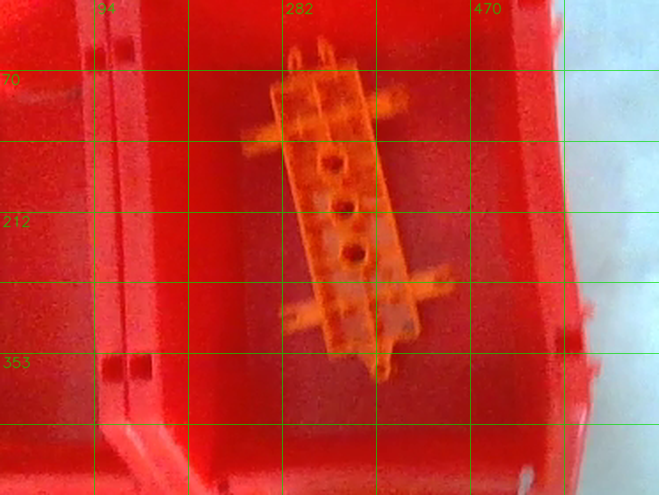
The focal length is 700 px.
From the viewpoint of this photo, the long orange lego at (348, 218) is 0.236 m away.
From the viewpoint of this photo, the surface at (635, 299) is 0.240 m away.
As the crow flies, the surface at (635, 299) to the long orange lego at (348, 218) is 0.104 m.
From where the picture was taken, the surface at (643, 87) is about 0.248 m away.
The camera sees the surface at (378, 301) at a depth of 0.232 m.
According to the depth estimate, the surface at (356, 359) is 0.253 m from the camera.
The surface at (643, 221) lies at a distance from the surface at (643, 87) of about 0.048 m.
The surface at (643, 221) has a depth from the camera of 0.243 m.
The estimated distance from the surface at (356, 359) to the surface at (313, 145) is 0.078 m.
